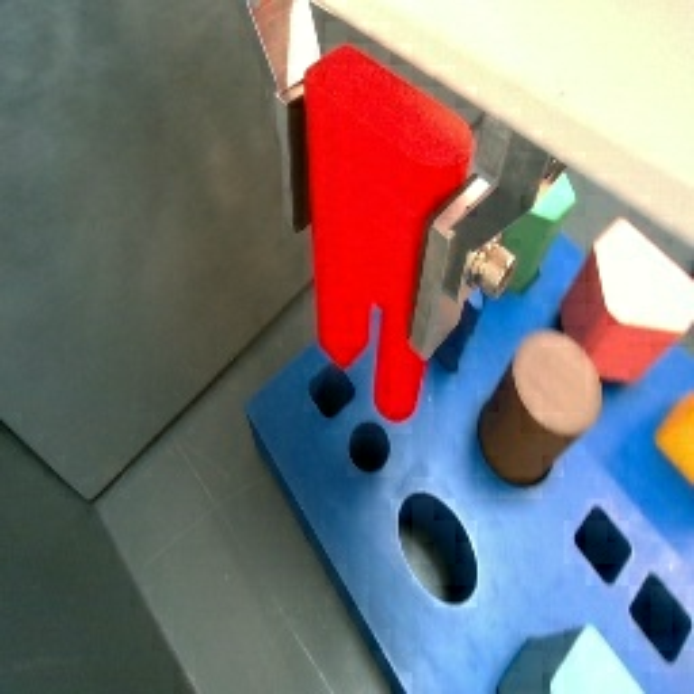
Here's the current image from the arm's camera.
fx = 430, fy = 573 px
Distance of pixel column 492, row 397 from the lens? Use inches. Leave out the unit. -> 9
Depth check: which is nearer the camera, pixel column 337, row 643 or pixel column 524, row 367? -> pixel column 524, row 367
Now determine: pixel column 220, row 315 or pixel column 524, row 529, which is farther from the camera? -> pixel column 220, row 315
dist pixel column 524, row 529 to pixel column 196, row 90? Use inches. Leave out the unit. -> 11
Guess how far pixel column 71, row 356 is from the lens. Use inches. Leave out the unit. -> 10
